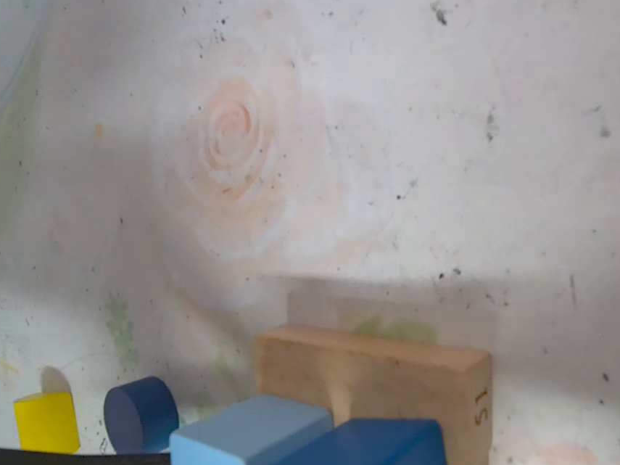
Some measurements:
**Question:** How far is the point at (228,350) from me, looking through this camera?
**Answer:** 193 millimetres

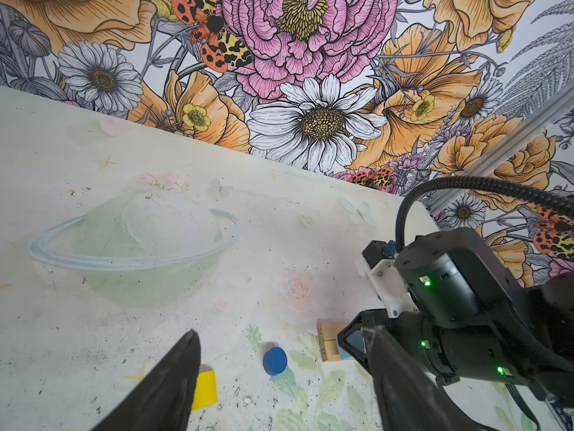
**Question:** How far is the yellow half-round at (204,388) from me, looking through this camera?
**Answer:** 280 millimetres

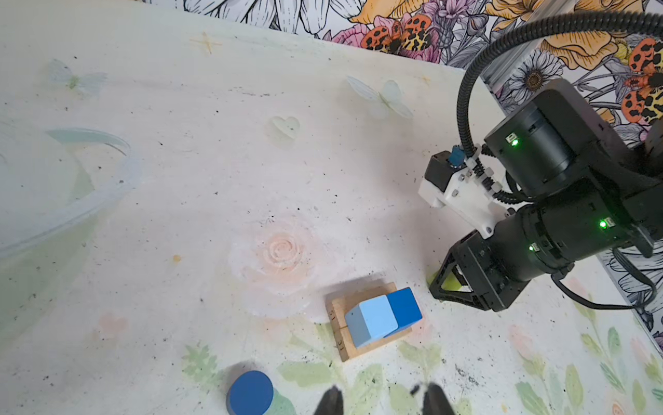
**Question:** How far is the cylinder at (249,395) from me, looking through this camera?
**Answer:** 260 millimetres

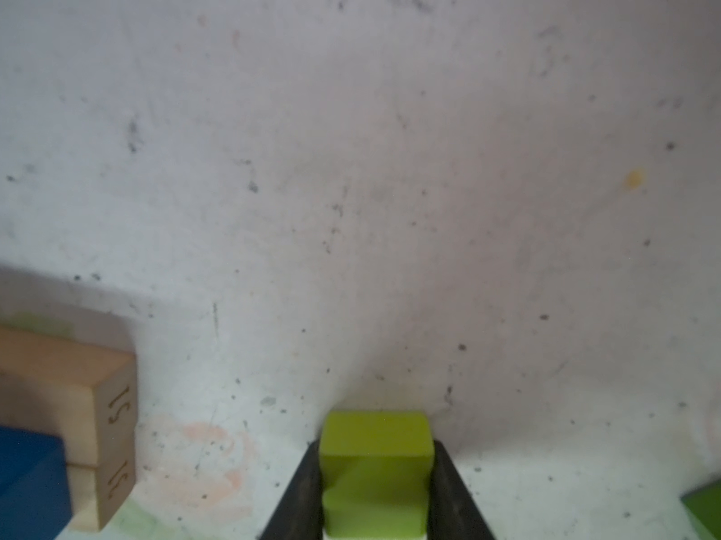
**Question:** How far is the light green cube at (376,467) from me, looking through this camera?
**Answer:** 77 millimetres

